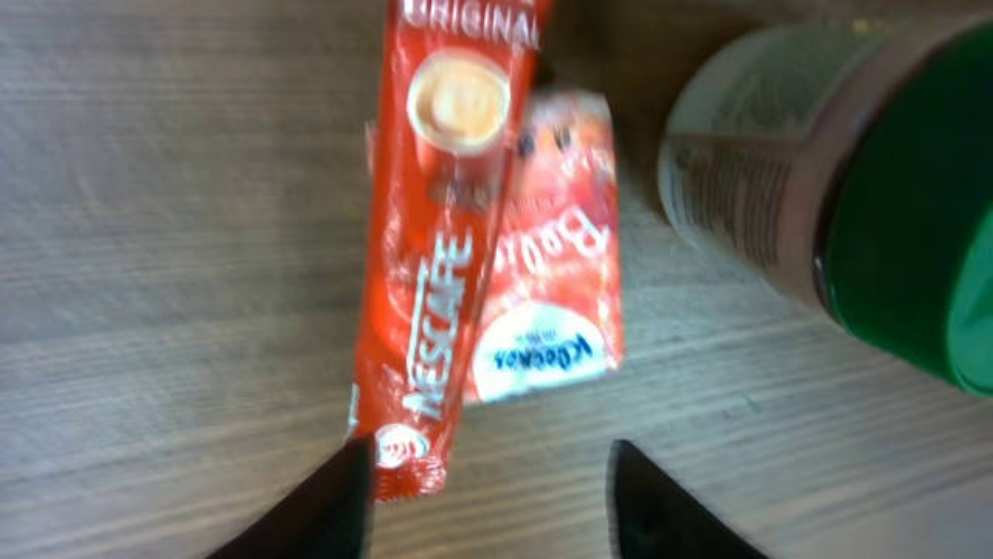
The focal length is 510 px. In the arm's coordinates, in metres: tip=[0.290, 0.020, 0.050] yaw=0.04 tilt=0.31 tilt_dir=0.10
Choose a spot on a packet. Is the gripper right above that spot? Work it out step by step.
Packet: at (460, 61)
Where the gripper would land: (458, 387)
Error right in the image ≈ 0.001 m
Error up in the image ≈ 0.070 m
Image right, in the arm's axes = (cos(yaw), sin(yaw)) = (cos(0.04), sin(0.04)) = (0.999, 0.040)
Image up, in the arm's axes = (-sin(yaw), cos(yaw)) = (-0.040, 0.999)
Move = error right × image right + error up × image up = 0.001 × (0.999, 0.040) + 0.070 × (-0.040, 0.999) = (-0.002, 0.070) m
Target = tip + move = (0.290, 0.020) + (-0.002, 0.070) = (0.288, 0.090) m
Distance to move = √((-0.002)² + 0.070²) = 0.070 m
Lined up (within 0.02 m)? 0.070 ≥ 0.02, so no
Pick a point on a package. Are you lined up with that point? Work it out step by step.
Package: at (550, 342)
Where the gripper would land: (458, 387)
Error right in the image ≈ 0.022 m
Error up in the image ≈ 0.009 m
Image right, in the arm's axes = (cos(yaw), sin(yaw)) = (cos(0.04), sin(0.04)) = (0.999, 0.040)
Image up, in the arm's axes = (-sin(yaw), cos(yaw)) = (-0.040, 0.999)
Move = error right × image right + error up × image up = 0.022 × (0.999, 0.040) + 0.009 × (-0.040, 0.999) = (0.022, 0.010) m
Target = tip + move = (0.290, 0.020) + (0.022, 0.010) = (0.312, 0.030) m
Distance to move = √(0.022² + 0.010²) = 0.024 m
Lined up (within 0.02 m)? 0.024 ≥ 0.02, so no
